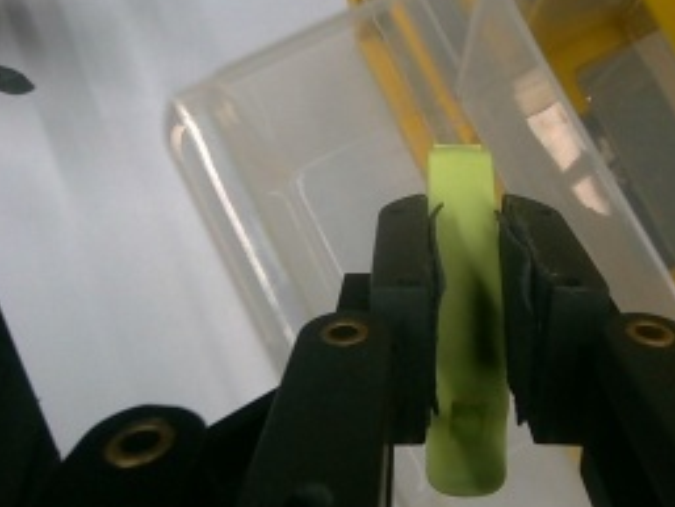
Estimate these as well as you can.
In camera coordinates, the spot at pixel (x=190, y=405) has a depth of four hundred four millimetres.
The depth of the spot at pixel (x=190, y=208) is four hundred eighteen millimetres.
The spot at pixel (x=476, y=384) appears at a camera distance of ninety-six millimetres.
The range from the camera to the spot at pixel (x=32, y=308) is four hundred twenty millimetres.
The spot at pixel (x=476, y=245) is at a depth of one hundred millimetres.
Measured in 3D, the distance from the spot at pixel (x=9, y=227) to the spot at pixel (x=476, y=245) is four hundred eleven millimetres.
